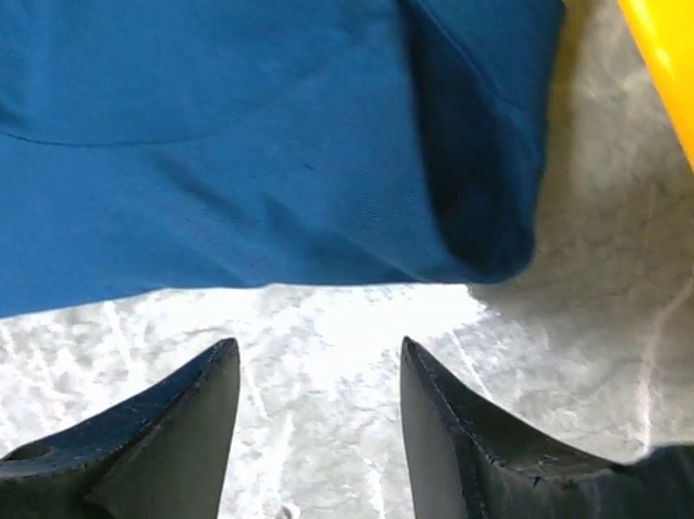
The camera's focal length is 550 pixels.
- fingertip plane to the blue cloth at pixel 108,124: 3.8 inches
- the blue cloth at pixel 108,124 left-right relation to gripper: Left
